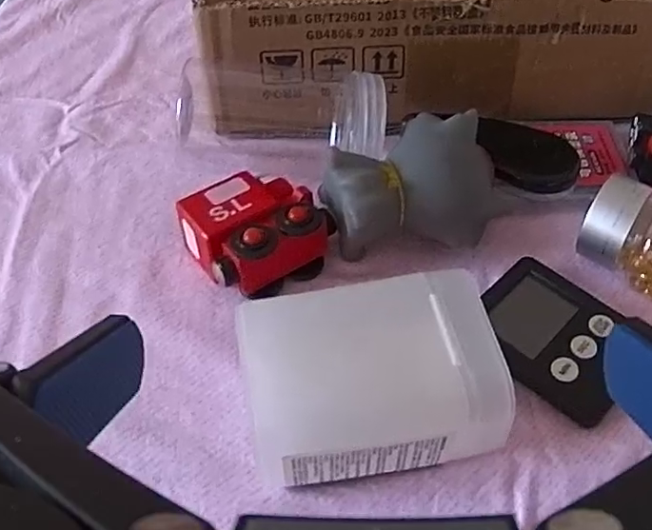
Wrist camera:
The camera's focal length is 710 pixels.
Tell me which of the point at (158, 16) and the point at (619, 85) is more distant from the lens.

point at (158, 16)

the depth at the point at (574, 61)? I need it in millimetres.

330

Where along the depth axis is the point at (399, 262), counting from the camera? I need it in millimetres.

306

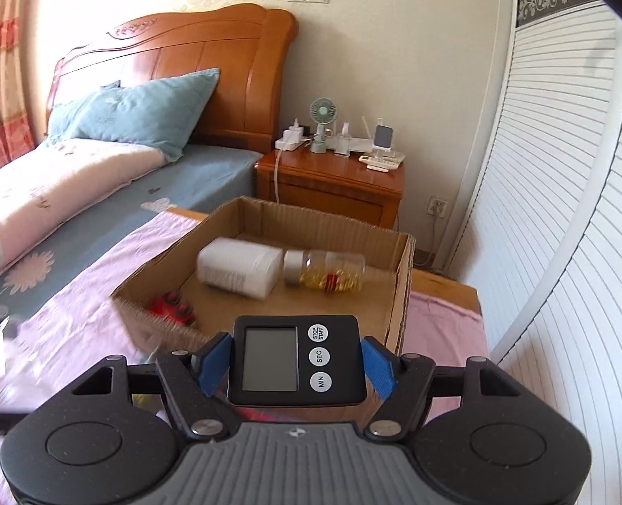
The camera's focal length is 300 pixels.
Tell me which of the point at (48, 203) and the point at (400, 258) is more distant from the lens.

point at (48, 203)

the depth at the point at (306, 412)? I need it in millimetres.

211

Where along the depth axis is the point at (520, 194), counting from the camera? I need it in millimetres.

698

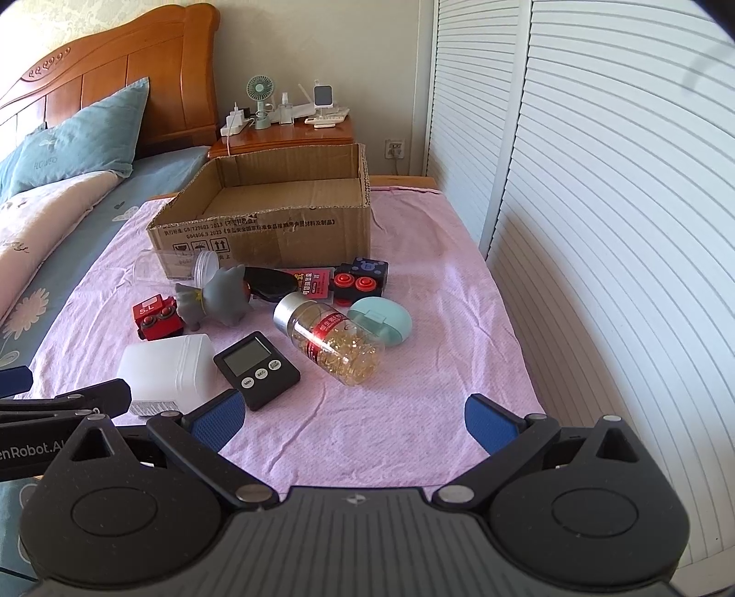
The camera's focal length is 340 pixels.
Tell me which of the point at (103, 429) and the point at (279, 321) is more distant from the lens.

point at (279, 321)

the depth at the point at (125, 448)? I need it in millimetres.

62

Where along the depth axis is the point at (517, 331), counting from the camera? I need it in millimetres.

658

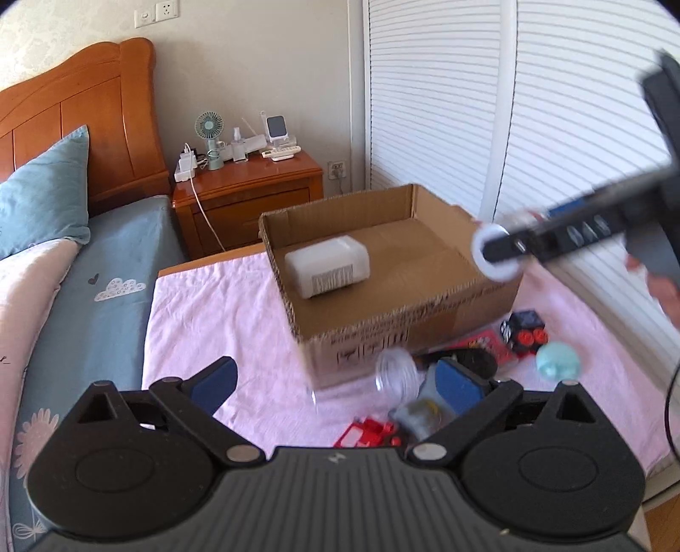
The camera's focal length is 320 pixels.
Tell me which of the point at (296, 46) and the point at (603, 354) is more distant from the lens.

point at (296, 46)

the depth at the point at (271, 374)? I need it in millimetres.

310

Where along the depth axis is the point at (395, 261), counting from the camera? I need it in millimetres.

418

